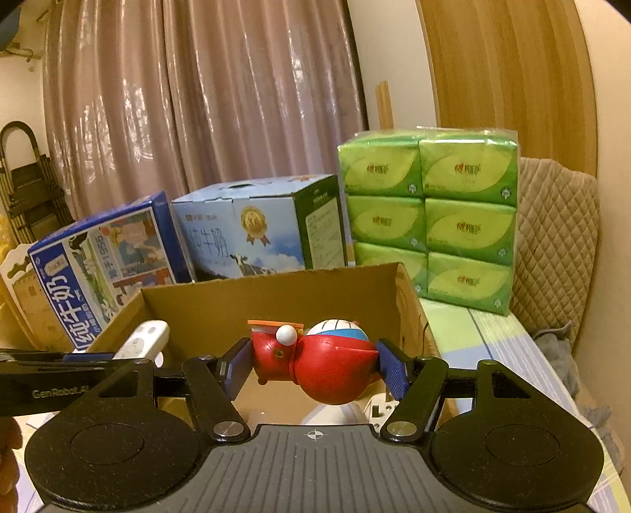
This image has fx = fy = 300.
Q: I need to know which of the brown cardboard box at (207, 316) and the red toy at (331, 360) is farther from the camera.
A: It would be the brown cardboard box.
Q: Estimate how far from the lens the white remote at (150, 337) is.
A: It's about 20.4 cm away.
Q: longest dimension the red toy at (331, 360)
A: Roughly 5.3 cm at its longest.
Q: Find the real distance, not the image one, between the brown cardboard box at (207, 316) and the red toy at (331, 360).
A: ~27.5 cm
